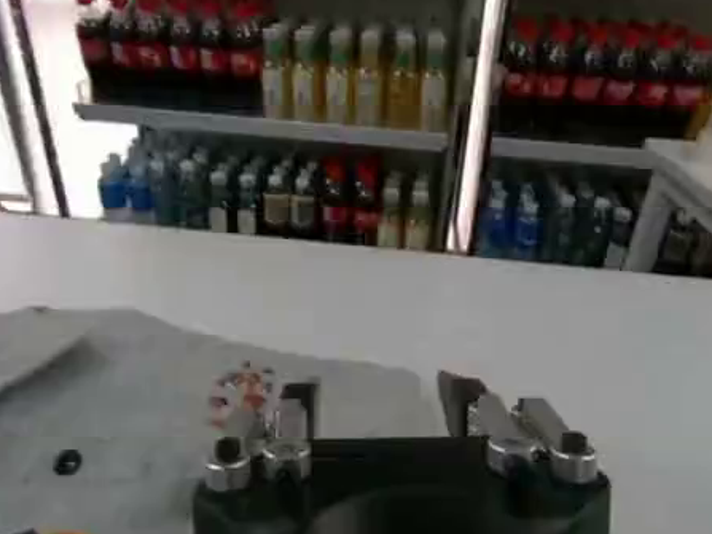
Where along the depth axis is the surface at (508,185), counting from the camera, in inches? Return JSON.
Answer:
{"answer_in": 55}
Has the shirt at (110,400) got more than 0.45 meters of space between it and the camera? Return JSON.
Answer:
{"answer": false}
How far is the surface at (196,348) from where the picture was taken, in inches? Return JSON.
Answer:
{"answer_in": 15}
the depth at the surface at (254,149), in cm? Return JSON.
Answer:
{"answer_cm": 150}
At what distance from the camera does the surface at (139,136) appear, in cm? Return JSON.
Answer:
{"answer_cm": 161}
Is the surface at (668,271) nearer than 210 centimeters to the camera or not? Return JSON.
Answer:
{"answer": true}
